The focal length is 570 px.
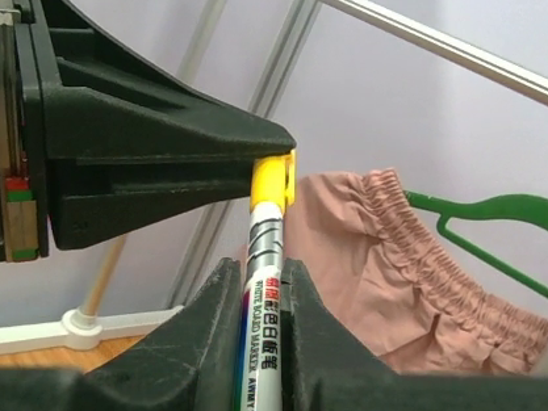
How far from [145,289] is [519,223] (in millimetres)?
643

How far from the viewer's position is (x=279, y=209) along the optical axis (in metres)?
0.168

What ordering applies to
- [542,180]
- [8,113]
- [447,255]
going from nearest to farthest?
[8,113] < [447,255] < [542,180]

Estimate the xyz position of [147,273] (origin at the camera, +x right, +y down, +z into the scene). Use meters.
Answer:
(-0.203, 0.110, 0.918)

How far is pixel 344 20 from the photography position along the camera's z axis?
2.634 ft

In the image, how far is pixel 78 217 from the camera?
17.6cm

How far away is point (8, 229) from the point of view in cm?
17.0

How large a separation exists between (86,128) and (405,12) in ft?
2.245

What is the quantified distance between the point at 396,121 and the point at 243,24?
0.251 meters

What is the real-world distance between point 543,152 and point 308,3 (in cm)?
39.0

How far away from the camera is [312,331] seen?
9.5 centimetres

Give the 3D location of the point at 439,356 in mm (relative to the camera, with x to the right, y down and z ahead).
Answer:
(136, 124, 461)

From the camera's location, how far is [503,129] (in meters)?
0.676

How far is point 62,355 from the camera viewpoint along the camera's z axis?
29.20 inches

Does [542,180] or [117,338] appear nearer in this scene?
[542,180]

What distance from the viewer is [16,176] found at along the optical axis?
0.162m

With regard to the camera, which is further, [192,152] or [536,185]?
[536,185]

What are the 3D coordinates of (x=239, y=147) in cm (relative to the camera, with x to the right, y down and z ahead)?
(-1.1, -1.9, 18.2)

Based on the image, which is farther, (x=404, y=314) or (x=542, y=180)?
(x=542, y=180)

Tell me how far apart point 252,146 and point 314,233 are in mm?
311

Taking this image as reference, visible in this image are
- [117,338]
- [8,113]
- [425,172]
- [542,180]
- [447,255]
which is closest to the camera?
[8,113]

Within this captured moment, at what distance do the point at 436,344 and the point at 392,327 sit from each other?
3.9cm

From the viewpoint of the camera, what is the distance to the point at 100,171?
0.580 feet
